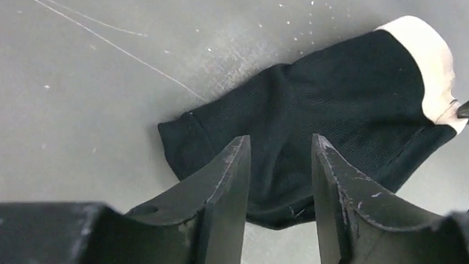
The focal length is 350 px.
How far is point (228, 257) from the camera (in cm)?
7.7
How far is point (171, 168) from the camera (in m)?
0.241
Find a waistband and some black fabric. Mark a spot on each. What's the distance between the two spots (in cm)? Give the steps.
Waistband: at (423, 55), depth ≈ 29.0 cm
Black fabric: at (326, 104), depth ≈ 27.6 cm
Gap in the image plane ≈ 9.3 cm
Depth gap = 29.0 − 27.6 = 1.4 cm
Straight-line distance = √(gap in the image plane² + depth gap²) = √(9.3² + 1.4²) = 9.4 cm
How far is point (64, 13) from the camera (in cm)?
22.5
